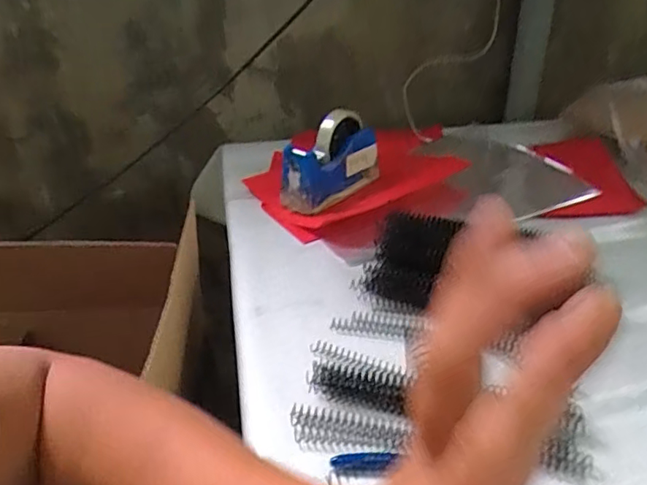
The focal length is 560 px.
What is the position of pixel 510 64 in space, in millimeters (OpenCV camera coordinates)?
(364, -347, 1086)

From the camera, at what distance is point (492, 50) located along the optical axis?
41.43 inches

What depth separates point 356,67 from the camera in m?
1.094

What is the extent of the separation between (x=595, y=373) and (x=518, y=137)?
2.030 ft

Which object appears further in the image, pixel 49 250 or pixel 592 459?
pixel 49 250

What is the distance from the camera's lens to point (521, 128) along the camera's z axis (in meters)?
1.036

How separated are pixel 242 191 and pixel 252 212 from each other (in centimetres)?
5.3

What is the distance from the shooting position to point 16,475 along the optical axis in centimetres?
27.1

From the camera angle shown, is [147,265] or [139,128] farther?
[139,128]

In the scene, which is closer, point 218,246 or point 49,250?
point 49,250

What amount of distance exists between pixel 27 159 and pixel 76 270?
0.440 meters

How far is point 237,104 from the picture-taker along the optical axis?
1036 millimetres

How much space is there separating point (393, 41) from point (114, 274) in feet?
2.309

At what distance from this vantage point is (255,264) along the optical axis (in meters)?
0.655

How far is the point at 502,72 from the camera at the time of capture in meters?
1.104

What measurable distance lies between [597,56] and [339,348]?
892 millimetres

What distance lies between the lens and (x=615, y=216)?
73.6 centimetres

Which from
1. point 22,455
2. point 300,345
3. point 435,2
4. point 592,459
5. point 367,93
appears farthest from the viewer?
point 367,93

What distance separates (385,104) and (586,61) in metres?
0.397

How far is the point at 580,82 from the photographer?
111.1 cm

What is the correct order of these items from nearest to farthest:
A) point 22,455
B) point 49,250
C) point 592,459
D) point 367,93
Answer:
point 22,455, point 592,459, point 49,250, point 367,93

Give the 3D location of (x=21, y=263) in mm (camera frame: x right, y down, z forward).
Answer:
(-350, 24, 645)

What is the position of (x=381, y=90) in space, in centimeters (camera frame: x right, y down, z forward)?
(11.9, -31.1, 114.3)
